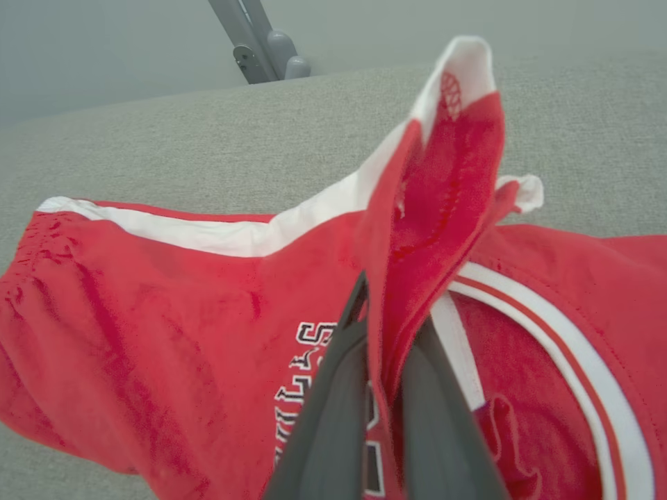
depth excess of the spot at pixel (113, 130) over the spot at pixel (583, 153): 4.8 in.
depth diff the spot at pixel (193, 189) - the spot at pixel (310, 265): 3.1 in.
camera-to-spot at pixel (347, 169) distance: 8.4 in.
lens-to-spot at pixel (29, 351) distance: 6.8 in.
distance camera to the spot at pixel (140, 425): 6.0 in.
